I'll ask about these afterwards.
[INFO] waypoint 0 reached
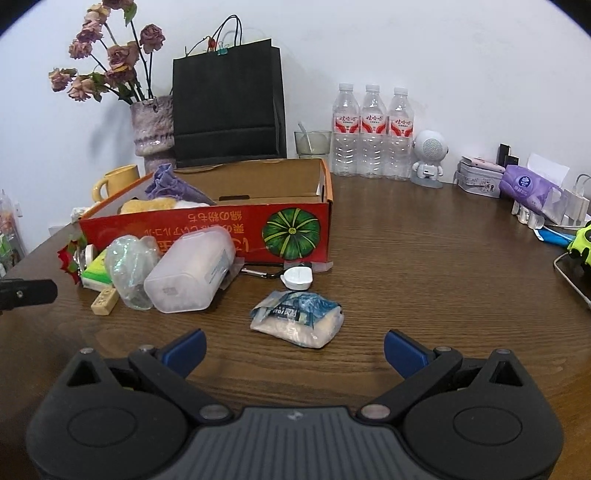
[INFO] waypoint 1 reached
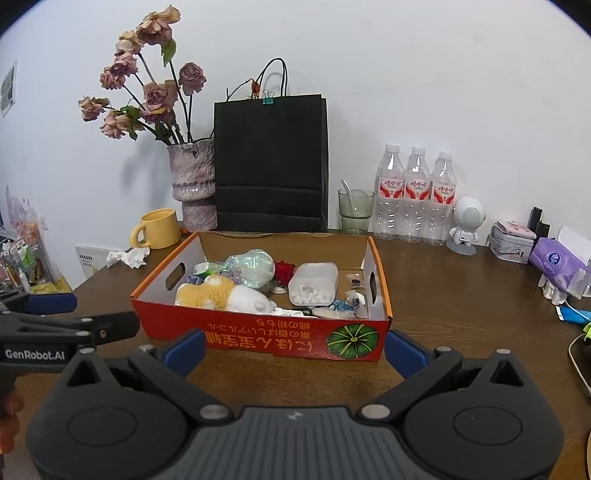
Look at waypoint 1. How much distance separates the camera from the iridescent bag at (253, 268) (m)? Estimated at 0.385 m.
